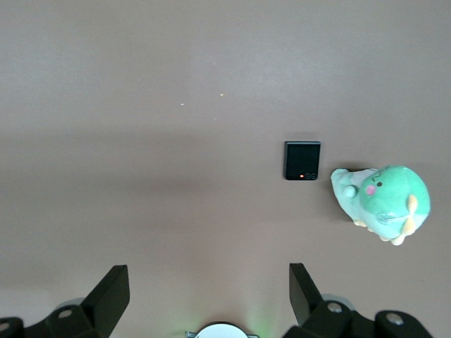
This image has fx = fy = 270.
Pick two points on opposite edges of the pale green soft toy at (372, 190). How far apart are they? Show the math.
Actual span ≈ 18.7 cm
Edges: (337, 169), (423, 221)
Span in the image = √((423 − 337)² + (221 − 169)²) = 100 px
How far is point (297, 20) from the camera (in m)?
0.515
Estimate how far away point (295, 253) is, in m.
0.642
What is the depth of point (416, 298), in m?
0.674
